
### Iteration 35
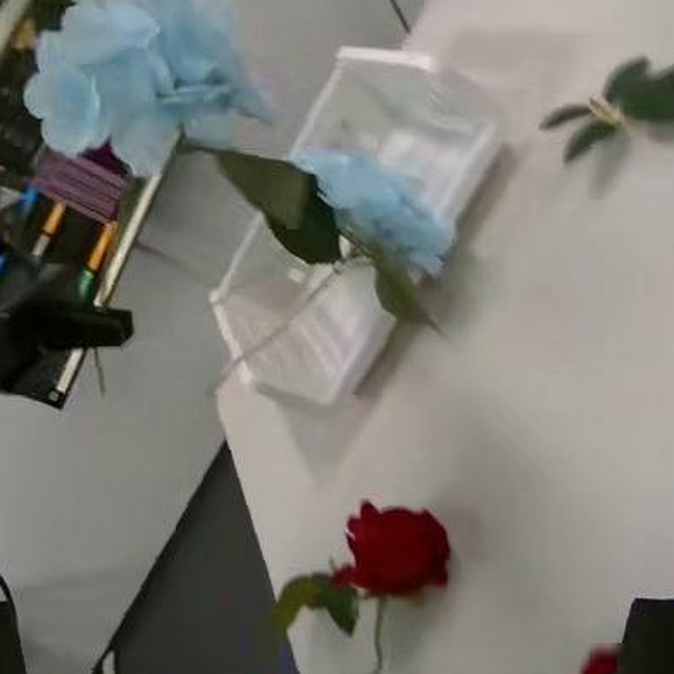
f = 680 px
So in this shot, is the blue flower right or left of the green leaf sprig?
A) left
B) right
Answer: A)
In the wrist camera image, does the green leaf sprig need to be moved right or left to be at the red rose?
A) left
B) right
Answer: A)
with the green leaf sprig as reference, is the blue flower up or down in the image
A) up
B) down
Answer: B)

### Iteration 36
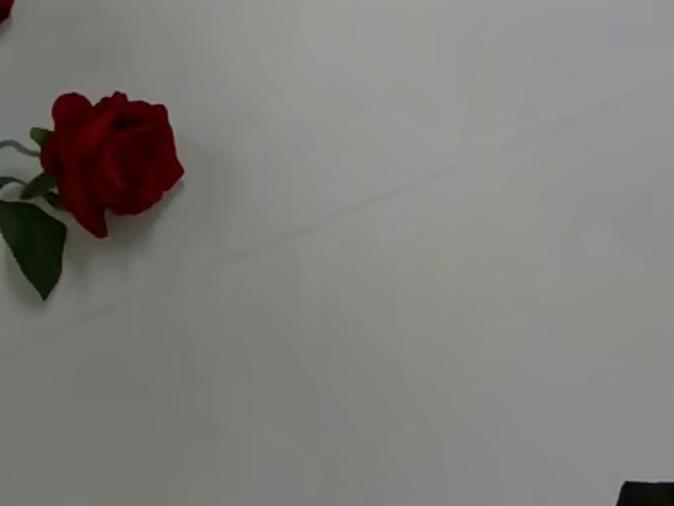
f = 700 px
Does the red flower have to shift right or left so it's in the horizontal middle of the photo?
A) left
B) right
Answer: B)

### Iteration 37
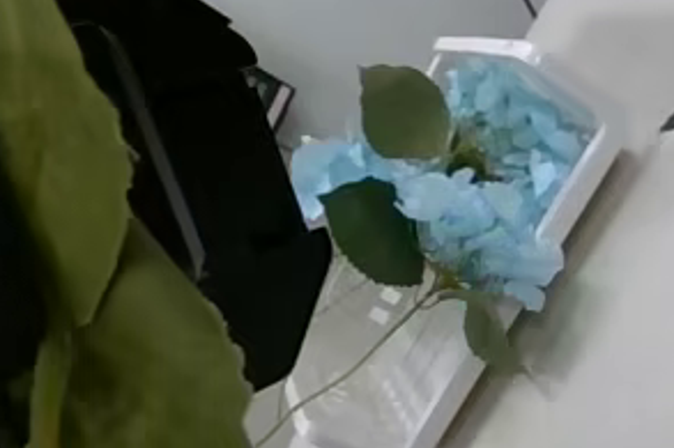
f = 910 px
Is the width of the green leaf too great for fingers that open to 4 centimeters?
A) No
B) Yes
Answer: B)
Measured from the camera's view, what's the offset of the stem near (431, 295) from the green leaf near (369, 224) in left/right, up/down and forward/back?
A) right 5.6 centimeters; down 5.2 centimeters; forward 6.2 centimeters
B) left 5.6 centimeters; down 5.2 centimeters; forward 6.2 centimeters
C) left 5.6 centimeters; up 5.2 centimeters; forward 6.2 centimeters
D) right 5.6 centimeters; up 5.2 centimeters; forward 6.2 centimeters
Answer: A)
